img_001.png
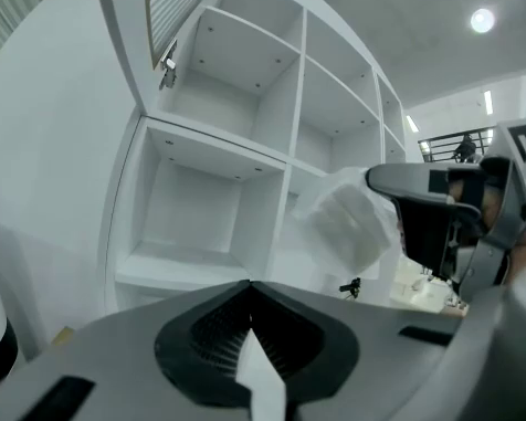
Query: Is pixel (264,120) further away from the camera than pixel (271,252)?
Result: yes
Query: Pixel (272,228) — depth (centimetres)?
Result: 32.2 cm
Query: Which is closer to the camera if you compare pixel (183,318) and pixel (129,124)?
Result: pixel (183,318)
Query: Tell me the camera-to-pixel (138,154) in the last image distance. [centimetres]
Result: 20.4 cm
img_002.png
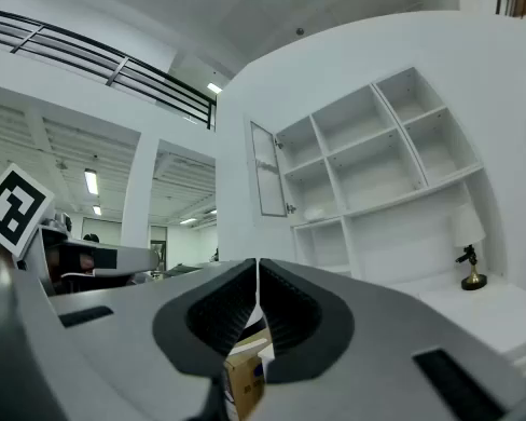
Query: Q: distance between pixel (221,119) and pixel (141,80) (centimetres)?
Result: 152.6 cm
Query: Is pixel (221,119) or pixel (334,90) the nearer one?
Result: pixel (334,90)
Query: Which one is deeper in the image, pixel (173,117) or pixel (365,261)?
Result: pixel (173,117)
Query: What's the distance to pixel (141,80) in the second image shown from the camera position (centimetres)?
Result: 169.4 cm
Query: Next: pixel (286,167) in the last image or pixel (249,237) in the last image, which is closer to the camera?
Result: pixel (286,167) in the last image
